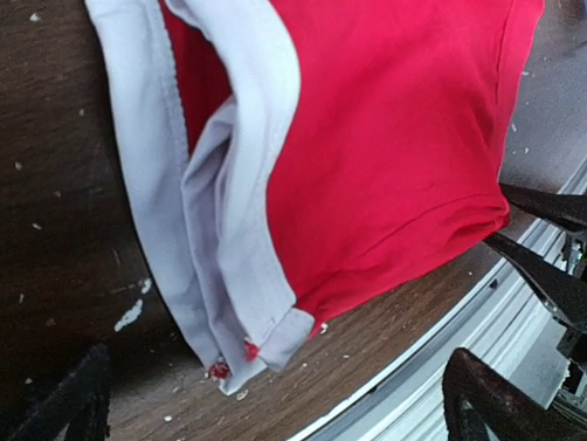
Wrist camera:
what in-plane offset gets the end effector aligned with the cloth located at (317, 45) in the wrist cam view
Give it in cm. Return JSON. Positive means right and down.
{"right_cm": 1.1, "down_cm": -7.4}
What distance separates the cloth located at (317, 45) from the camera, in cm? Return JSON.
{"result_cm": 11.2}
